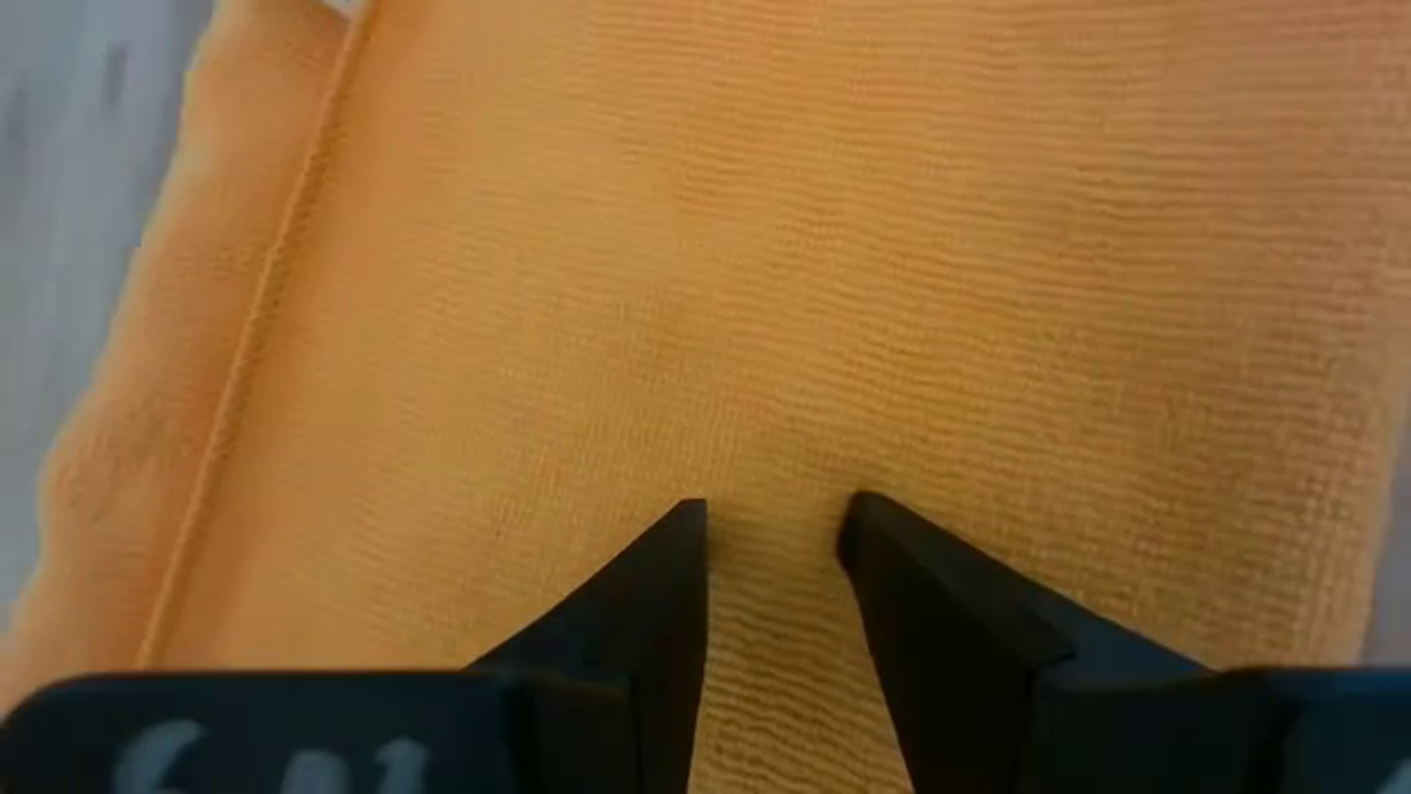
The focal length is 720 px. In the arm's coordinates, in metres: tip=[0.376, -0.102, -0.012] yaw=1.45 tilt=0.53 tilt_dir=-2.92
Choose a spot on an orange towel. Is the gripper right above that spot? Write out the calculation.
Orange towel: at (766, 254)
Where the gripper would land: (777, 528)
Offset right in the image ≈ -0.001 m
Offset up in the image ≈ 0.041 m
Image right, in the arm's axes = (cos(yaw), sin(yaw)) = (cos(1.45), sin(1.45)) = (0.121, 0.993)
Image up, in the arm's axes = (-sin(yaw), cos(yaw)) = (-0.993, 0.121)
Move = offset right × image right + offset up × image up = -0.001 × (0.121, 0.993) + 0.041 × (-0.993, 0.121) = (-0.041, 0.004) m
Goal = tip + move = (0.376, -0.102) + (-0.041, 0.004) = (0.335, -0.098) m
Distance to move = √((-0.041)² + 0.004²) = 0.041 m
Lined up (within 0.02 m)? 0.041 ≥ 0.02, so no
